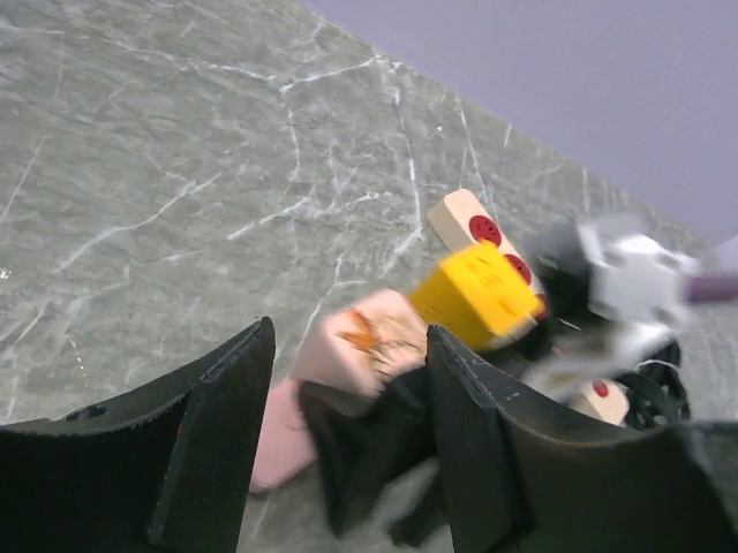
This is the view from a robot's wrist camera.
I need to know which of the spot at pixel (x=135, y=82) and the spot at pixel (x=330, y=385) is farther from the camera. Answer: The spot at pixel (x=135, y=82)
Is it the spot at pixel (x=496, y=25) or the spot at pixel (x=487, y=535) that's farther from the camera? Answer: The spot at pixel (x=496, y=25)
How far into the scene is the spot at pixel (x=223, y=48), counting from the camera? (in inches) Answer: 15.9 in
